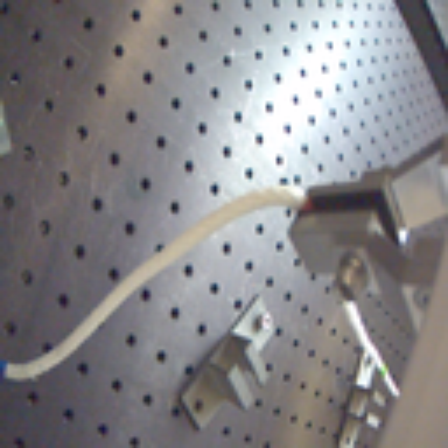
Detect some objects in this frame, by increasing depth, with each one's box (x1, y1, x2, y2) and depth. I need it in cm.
silver metal bracket: [182, 298, 273, 430]; 25.2 cm
silver metal bracket: [340, 354, 385, 448]; 36.9 cm

